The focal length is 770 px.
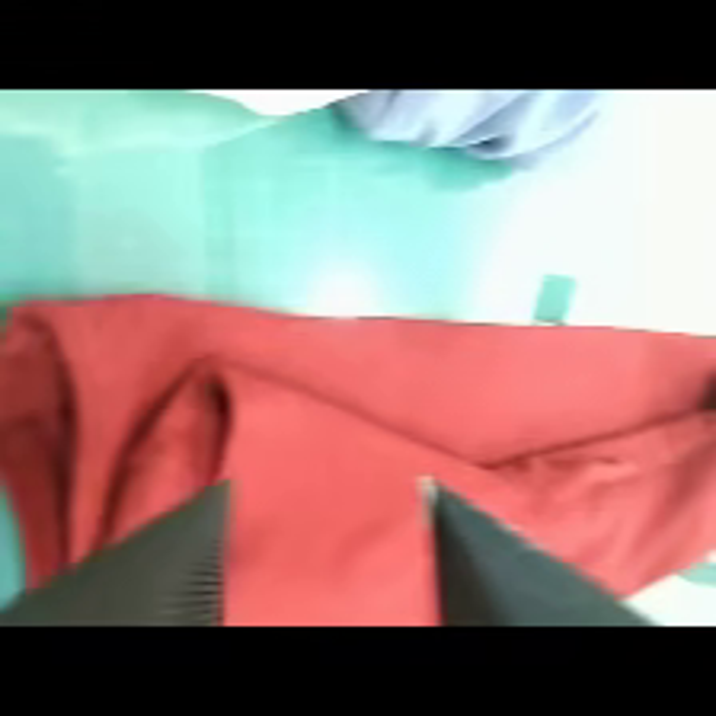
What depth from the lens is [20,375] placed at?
0.246 m

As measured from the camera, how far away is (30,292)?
253mm

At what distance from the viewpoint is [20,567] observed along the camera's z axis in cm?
24.9
